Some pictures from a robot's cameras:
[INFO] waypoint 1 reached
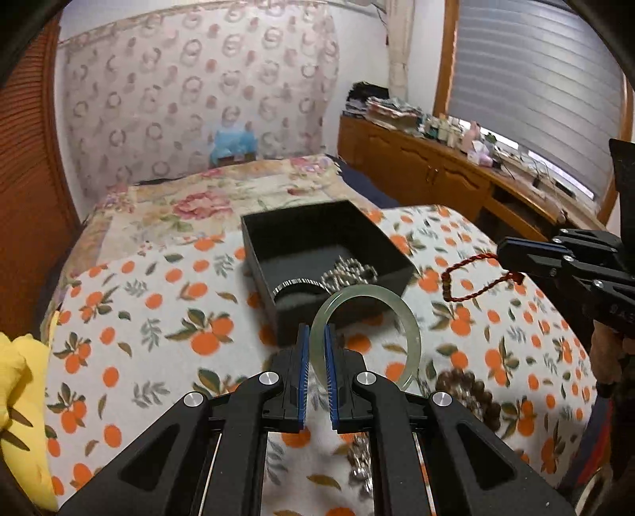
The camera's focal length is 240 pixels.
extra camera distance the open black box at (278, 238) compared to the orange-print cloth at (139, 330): 8.4 cm.
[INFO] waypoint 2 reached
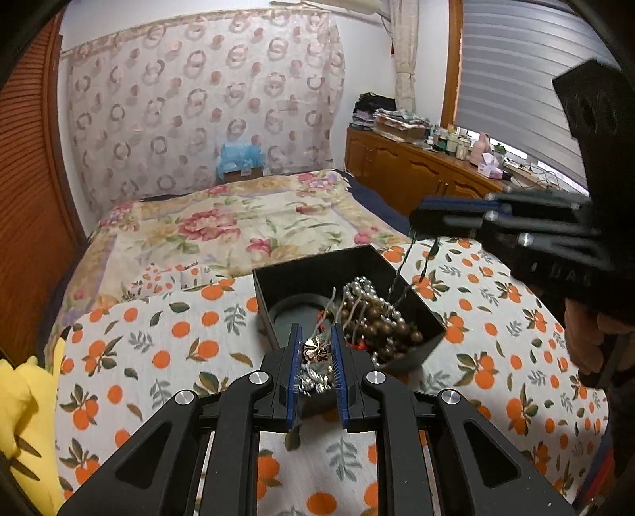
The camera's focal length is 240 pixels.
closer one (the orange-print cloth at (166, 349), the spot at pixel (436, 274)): The orange-print cloth at (166, 349).
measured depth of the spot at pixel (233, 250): 79.7 cm.
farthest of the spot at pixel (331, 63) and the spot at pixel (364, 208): The spot at pixel (331, 63).
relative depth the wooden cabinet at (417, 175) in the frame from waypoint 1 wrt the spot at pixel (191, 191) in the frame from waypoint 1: 39.9 cm.
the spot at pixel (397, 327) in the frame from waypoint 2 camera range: 20.7 cm.
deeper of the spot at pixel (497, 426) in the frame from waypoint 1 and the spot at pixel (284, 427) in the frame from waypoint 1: The spot at pixel (497, 426) in the frame from waypoint 1.
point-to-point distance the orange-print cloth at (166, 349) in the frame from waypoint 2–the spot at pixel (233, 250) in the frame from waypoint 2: 62.7 cm.
